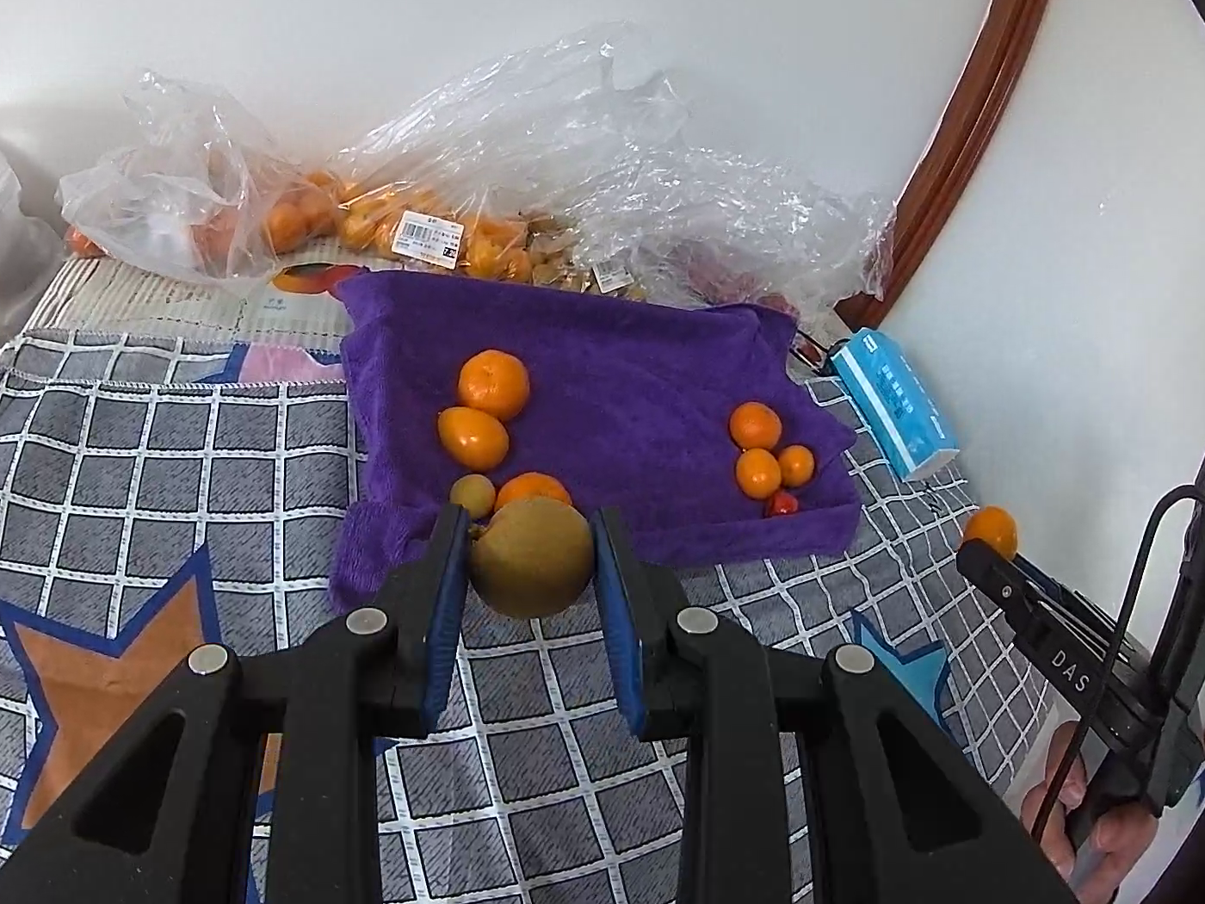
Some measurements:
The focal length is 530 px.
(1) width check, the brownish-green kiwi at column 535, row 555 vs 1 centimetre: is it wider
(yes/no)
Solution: yes
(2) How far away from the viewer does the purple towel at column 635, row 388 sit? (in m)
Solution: Looks like 0.387 metres.
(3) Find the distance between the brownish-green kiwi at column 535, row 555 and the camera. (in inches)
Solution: 4.1 inches or so.
